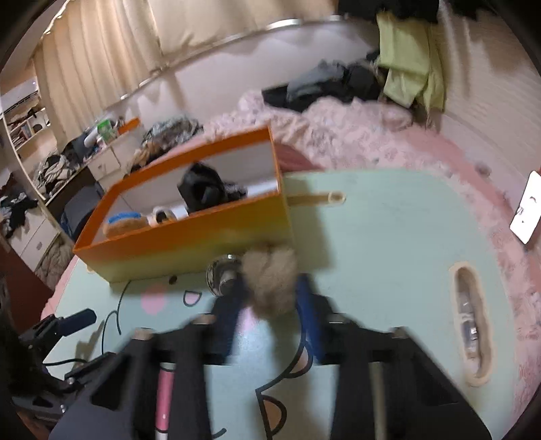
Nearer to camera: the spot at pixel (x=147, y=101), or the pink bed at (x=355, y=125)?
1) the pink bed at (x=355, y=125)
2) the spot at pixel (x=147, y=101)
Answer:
1
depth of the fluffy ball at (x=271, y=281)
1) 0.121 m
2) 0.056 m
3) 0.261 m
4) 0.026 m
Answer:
1
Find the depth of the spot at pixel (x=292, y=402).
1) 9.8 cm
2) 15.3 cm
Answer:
1
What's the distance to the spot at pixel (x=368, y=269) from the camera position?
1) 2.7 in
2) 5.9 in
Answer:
2
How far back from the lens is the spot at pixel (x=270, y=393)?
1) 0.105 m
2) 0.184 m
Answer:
1
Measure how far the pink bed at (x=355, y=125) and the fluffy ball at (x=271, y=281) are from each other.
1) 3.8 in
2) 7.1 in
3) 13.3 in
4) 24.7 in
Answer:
4
